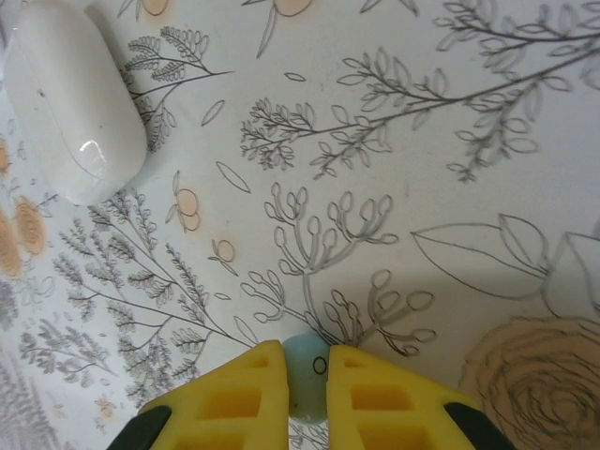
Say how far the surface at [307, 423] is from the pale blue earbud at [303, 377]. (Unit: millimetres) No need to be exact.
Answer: 12
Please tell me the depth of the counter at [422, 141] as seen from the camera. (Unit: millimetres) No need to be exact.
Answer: 74
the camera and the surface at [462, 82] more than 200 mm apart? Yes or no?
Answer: No
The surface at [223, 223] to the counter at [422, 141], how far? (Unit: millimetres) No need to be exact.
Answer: 62
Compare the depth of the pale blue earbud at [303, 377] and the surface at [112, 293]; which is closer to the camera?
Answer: pale blue earbud at [303, 377]
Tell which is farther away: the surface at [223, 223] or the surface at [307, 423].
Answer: surface at [223, 223]
